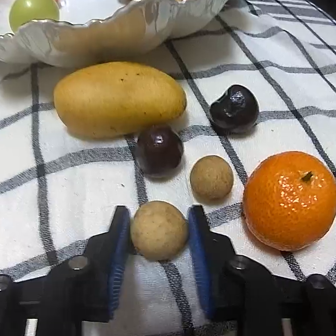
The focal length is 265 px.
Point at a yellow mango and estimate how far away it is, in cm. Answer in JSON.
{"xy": [118, 100], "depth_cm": 13.7}
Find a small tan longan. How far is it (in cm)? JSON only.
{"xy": [159, 233], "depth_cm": 10.4}
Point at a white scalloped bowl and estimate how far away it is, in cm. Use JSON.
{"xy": [84, 40], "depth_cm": 14.2}
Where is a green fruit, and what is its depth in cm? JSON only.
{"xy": [33, 10], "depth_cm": 18.5}
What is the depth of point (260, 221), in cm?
10.5
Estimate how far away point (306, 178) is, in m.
0.097
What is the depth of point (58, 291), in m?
0.064
